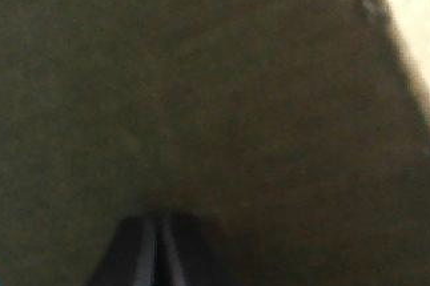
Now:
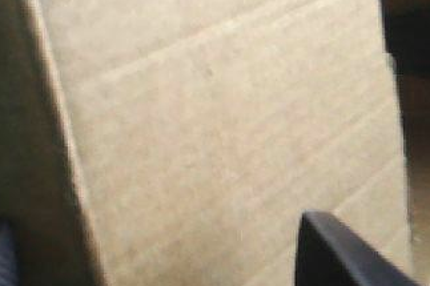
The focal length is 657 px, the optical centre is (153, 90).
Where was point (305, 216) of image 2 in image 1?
moved
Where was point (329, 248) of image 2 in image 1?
on the gripper
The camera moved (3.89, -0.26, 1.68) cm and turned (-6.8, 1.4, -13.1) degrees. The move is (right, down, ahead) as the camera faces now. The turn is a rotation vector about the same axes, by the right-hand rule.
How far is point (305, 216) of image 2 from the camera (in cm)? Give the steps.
Same point in image 1: it moved, so can't triangulate
Depth ≈ 11.5 cm
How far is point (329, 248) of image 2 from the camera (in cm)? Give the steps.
Same point in image 1: it moves with the camera, so can't triangulate
Depth ≈ 10.1 cm
